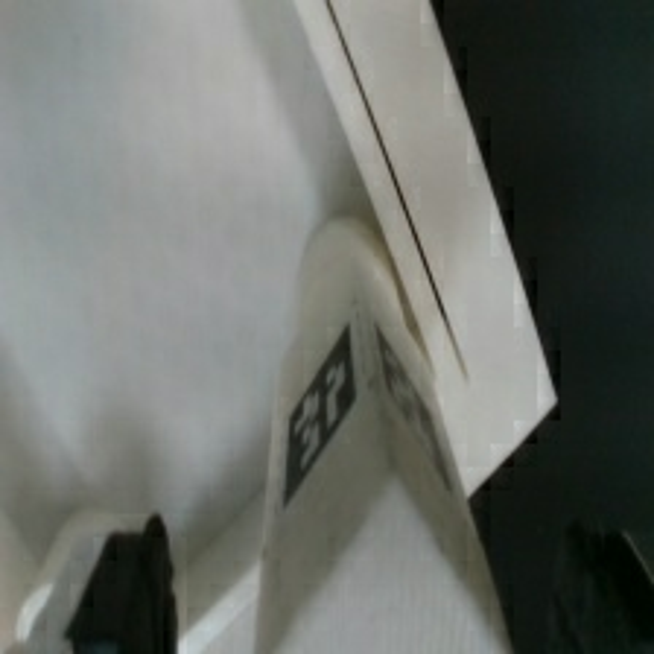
the spot at 328,229 distance from lens	15.4cm.
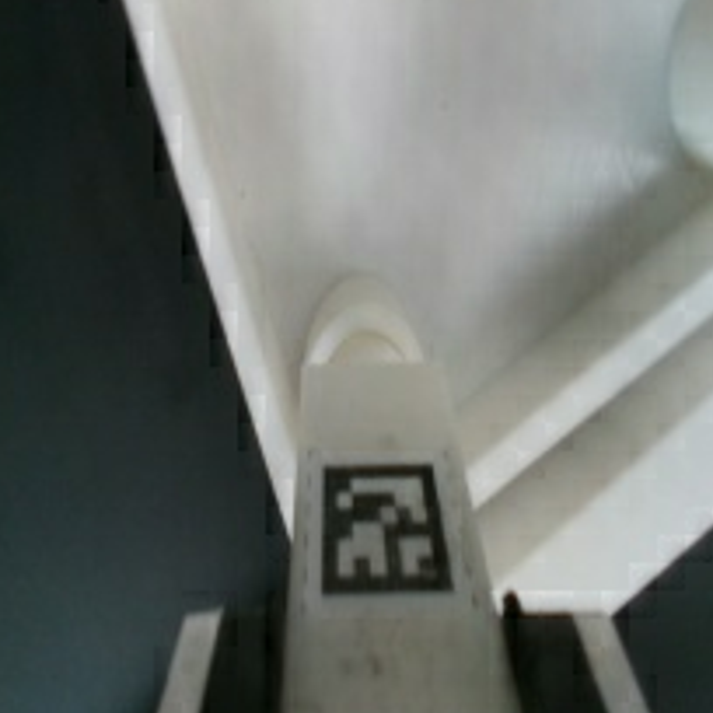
the spot at 319,106 distance from lens	15.3cm.
